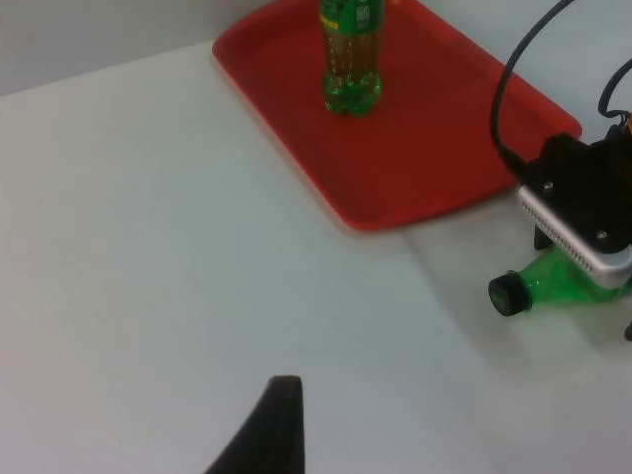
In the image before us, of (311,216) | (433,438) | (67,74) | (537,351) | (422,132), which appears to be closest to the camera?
(433,438)

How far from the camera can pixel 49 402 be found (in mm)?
440

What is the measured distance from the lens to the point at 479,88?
0.654m

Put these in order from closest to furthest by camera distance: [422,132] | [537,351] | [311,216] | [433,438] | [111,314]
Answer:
[433,438] < [537,351] < [111,314] < [311,216] < [422,132]

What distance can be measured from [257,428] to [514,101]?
0.608 metres

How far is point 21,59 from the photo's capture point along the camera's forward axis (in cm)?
66.4

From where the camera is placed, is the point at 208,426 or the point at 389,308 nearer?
the point at 208,426

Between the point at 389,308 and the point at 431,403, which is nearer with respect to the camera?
the point at 431,403

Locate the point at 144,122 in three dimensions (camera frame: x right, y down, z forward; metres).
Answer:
(-0.179, -0.120, 0.649)

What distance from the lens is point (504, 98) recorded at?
2.099ft

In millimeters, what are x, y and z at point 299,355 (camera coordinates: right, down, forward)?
(-12, 88, 455)

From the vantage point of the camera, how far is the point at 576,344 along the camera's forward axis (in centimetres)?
45.1

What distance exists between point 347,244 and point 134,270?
181mm

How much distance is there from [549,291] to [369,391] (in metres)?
0.148

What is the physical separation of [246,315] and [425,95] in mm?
320

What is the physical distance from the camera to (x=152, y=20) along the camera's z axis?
69.5 centimetres

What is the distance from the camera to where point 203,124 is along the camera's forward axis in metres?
0.641

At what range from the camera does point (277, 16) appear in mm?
726

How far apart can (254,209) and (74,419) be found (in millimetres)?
228

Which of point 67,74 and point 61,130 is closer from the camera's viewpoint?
point 61,130

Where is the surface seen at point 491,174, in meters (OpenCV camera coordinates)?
(0.162, -0.057, 0.567)

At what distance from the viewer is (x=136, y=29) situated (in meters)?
0.695

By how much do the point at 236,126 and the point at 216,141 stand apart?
0.098ft
